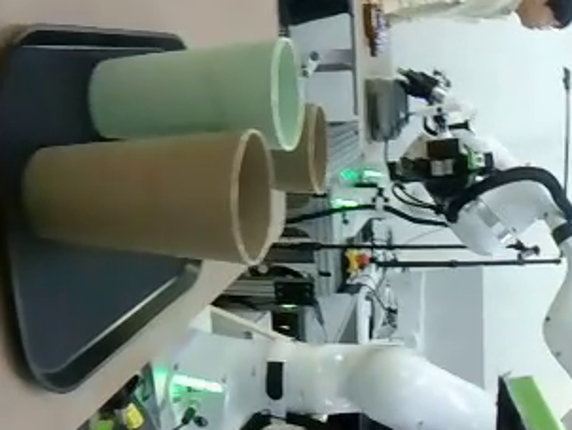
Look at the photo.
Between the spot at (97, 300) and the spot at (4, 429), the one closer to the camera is the spot at (4, 429).
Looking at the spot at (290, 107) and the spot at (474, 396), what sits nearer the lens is the spot at (290, 107).
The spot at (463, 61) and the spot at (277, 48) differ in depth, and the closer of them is the spot at (277, 48).
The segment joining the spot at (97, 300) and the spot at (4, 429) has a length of 150mm.
